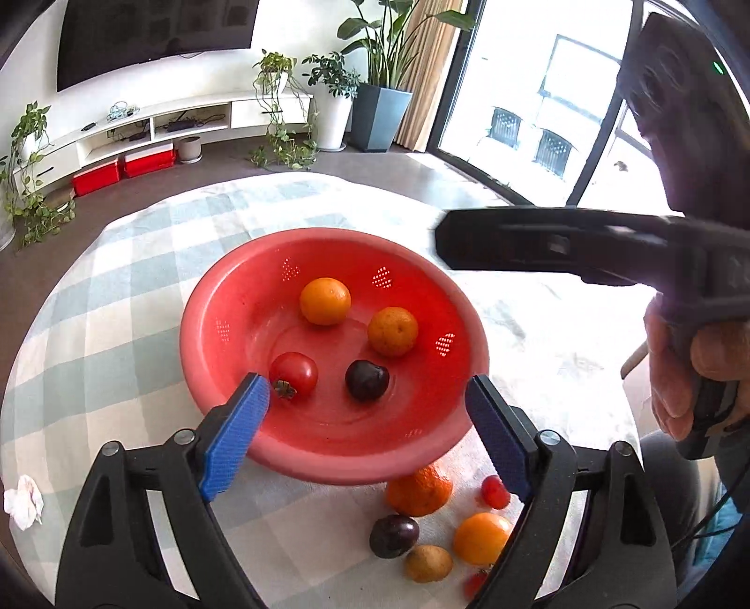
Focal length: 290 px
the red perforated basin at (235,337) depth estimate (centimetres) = 20
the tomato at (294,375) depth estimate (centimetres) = 18
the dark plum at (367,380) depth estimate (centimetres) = 19
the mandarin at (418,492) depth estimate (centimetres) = 13
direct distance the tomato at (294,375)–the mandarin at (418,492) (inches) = 4
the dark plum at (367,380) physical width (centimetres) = 3
